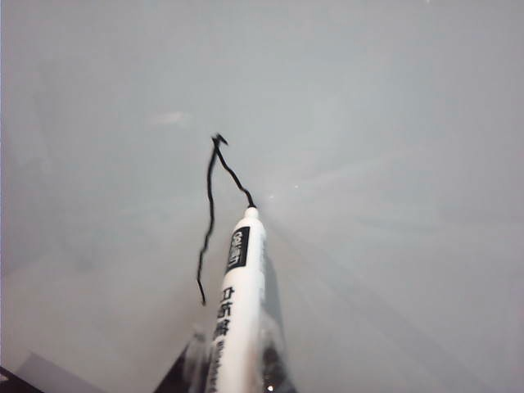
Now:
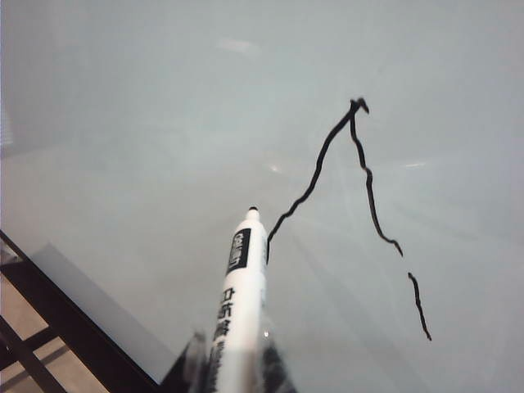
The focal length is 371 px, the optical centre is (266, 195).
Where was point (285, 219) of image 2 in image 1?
[205, 255]
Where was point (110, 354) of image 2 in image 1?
out of view
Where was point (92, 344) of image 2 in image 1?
out of view
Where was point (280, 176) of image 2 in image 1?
[188, 218]
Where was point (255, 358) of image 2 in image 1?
on the gripper
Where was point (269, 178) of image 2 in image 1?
[180, 223]
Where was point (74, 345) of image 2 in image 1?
out of view
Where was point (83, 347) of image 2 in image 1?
out of view
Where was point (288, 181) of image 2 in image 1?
[195, 220]
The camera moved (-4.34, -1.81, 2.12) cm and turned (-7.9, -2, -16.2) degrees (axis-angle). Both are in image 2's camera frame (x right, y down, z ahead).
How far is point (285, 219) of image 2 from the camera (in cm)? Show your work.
Same point in image 1: (205, 255)
Lens distortion: small
Corrected for the turn = (205, 255) rotated by (7.9, 2, 16.2) degrees = (212, 187)
Disparity in x = 212 - 285 = -73 px
Pixels from centre = 212 - 266 = -54 px
Depth = (focal length * move right - pixels from centre * move ahead) / disparity = (371 * (-4.34) - (-54) * 2.12) / (-73) = (-1610.14 - (-114.48)) / (-73) = -1495.66 / (-73) = 20.5 cm
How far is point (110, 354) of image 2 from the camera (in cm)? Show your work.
Same point in image 1: out of view, so can't triangulate
Estimated depth ≈ 42.0 cm
